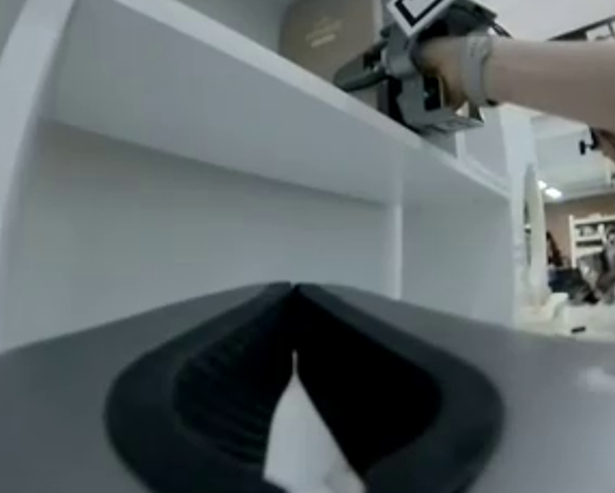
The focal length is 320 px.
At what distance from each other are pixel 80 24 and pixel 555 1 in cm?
559.2

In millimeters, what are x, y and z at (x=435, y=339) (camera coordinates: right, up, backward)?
(31, -24, -82)

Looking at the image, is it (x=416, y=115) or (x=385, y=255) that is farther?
(x=385, y=255)

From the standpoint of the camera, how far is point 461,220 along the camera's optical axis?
664mm

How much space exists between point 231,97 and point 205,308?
14.7 centimetres

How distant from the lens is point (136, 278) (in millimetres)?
346

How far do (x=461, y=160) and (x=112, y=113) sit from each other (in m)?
0.385

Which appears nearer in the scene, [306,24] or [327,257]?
[306,24]

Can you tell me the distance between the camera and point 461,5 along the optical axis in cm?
23.5

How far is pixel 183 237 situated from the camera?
1.254 feet

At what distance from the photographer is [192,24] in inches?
4.65

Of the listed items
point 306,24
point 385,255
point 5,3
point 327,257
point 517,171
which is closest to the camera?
point 5,3

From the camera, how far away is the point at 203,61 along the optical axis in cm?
14.2

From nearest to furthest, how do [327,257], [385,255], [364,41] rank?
[364,41], [327,257], [385,255]

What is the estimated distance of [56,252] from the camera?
0.281 m

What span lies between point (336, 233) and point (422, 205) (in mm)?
236

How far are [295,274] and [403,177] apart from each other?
22.0 cm

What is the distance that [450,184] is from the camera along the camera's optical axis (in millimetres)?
458

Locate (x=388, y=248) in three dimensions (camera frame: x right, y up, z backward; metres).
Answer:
(0.173, -0.008, -0.719)

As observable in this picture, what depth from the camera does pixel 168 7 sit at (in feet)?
0.354

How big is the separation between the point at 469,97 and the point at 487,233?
0.438 metres

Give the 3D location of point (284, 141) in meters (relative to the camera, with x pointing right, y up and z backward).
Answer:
(-0.020, 0.093, -0.280)

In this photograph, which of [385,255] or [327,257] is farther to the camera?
[385,255]
